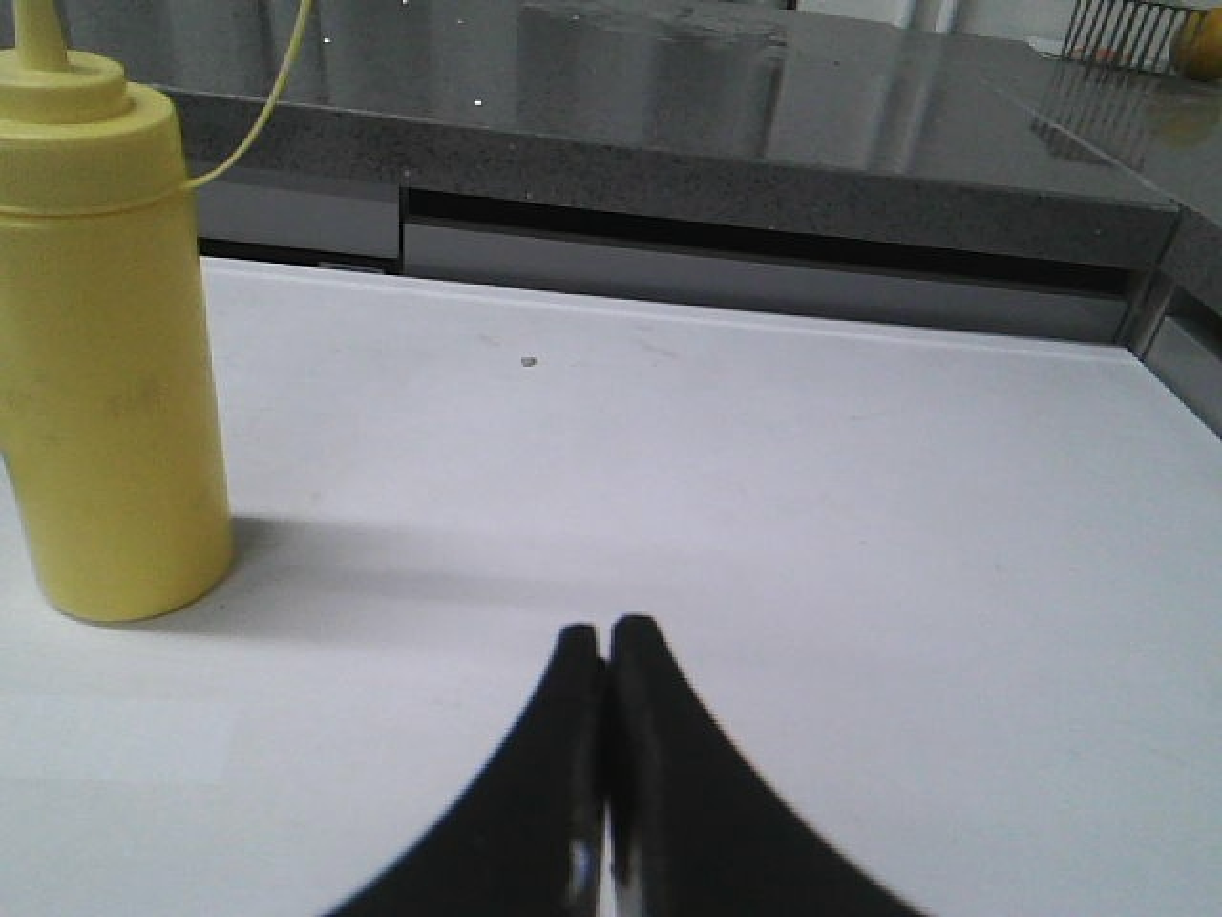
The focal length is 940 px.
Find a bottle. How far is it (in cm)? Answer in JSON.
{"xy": [107, 400], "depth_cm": 27.3}
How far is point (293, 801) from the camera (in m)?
0.270
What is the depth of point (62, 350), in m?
0.261
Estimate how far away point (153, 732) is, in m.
0.283
